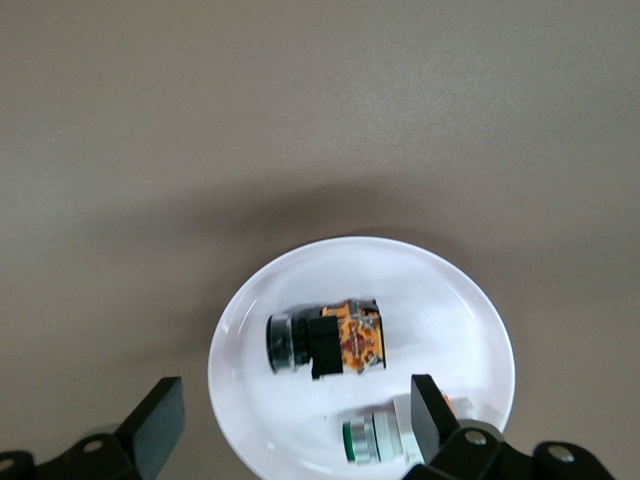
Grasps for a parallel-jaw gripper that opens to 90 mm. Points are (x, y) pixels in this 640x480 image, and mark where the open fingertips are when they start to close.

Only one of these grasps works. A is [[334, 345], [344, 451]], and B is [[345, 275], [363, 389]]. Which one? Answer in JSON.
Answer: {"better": "B", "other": "finger_hits_object"}

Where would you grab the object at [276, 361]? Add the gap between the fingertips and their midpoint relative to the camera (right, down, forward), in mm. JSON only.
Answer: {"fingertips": [[322, 291], [332, 378]], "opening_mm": 58, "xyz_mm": [3, 58, 236]}

